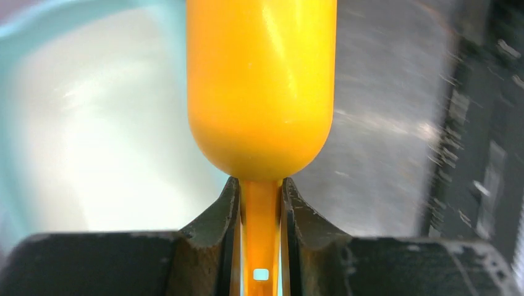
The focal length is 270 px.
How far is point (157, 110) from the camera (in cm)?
44.4
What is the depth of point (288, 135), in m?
0.095
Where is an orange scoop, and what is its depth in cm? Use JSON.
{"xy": [261, 41], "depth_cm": 8.6}
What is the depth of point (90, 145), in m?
0.433
